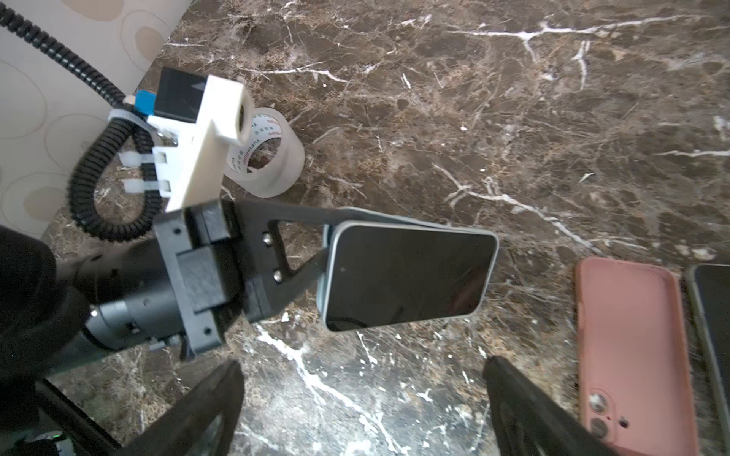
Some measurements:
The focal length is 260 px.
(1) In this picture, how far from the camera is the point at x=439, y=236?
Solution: 0.185 metres
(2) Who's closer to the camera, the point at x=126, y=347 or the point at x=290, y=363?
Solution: The point at x=126, y=347
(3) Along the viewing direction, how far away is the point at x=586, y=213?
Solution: 0.260 metres
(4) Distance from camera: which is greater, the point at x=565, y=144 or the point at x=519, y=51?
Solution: The point at x=519, y=51
